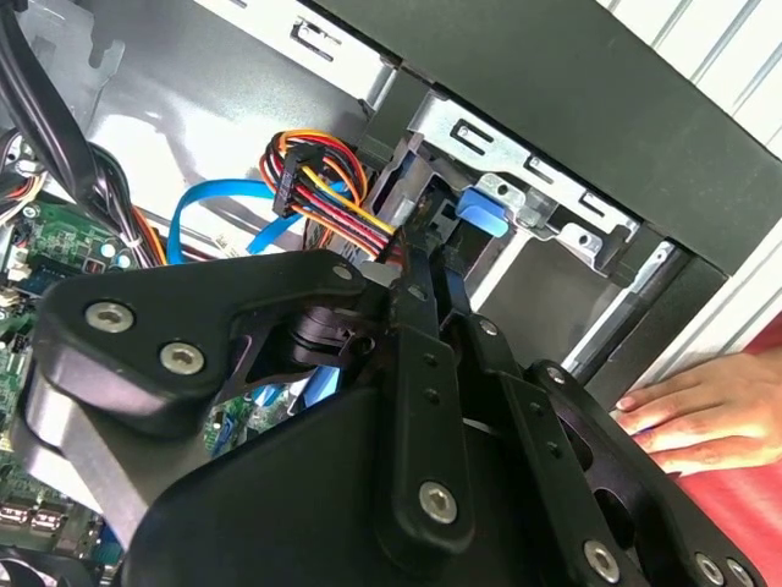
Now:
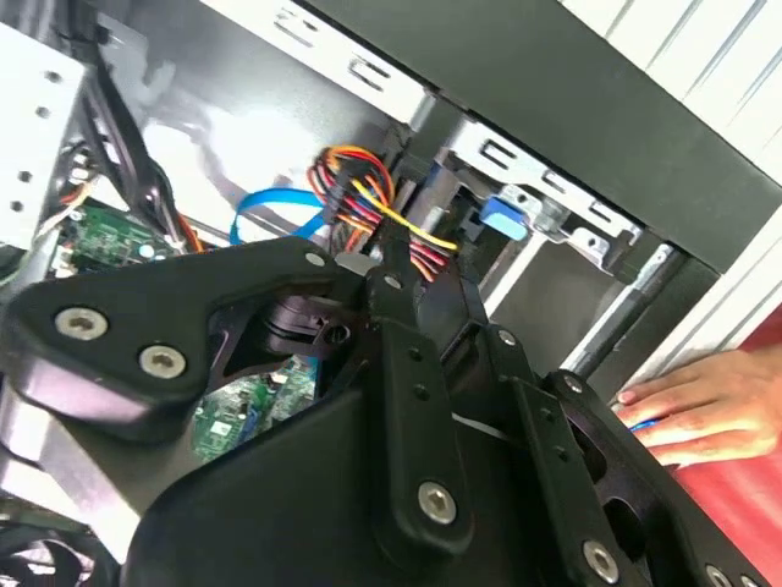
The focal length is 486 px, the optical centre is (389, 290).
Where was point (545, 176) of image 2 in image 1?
[528, 163]
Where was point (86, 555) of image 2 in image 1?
[49, 575]
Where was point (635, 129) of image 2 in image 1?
[632, 107]
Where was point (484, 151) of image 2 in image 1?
[456, 133]
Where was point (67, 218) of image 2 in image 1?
[20, 214]
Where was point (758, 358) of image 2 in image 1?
[764, 361]
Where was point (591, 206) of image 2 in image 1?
[582, 197]
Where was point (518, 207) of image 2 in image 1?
[499, 199]
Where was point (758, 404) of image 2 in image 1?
[764, 408]
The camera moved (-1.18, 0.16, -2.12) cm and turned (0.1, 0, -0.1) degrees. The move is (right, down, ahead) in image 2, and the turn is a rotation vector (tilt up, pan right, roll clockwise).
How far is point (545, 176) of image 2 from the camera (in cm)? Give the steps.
In image 1: (528, 163)
Lens distortion: small
With the camera's turn undone = (528, 163) rotated by (-0.1, 0, 0.1) degrees = (528, 164)
Shift in x = 528 − 545 = -17 px
Pixels from centre = 528 − 389 = 139 px
Depth = (focal length × move right − pixels from centre × move ahead) ÷ shift = (486 × (-1.18) − 139 × (-2.12)) ÷ (-17) = (-573.48 − (-294.68)) ÷ (-17) = -278.8 ÷ (-17) = 16.4 cm
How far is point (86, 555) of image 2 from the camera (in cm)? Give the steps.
In image 1: (49, 575)
Lens distortion: small
With the camera's turn undone = (49, 575) rotated by (-0.1, 0, 0.1) degrees = (48, 576)
Shift in x = 48 − 86 = -38 px
Pixels from centre = 48 − 389 = -341 px
Depth = (focal length × move right − pixels from centre × move ahead) ÷ shift = (486 × (-1.18) − (-341) × (-2.12)) ÷ (-38) = (-573.48 − 722.92) ÷ (-38) = -1296.4 ÷ (-38) = 34.1 cm
